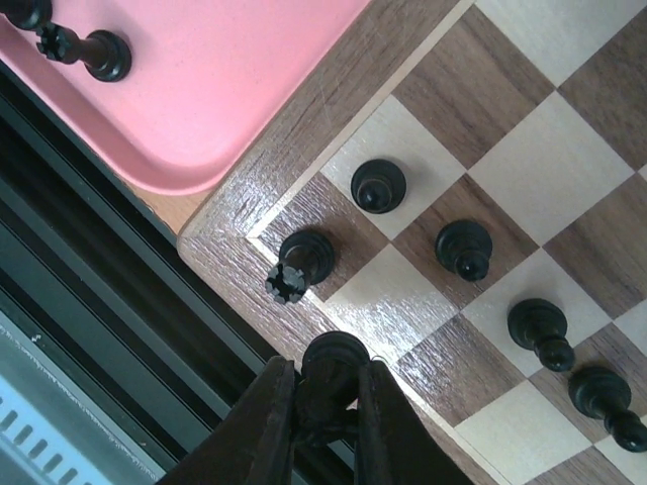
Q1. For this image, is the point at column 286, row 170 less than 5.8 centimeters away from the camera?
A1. No

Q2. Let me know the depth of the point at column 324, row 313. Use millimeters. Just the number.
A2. 131

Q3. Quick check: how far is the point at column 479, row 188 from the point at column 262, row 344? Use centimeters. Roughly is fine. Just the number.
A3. 13

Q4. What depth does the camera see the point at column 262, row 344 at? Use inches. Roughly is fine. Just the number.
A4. 8

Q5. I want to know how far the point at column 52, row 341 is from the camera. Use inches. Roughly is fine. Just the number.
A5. 8

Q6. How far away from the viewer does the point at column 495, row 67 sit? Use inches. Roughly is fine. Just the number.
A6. 4

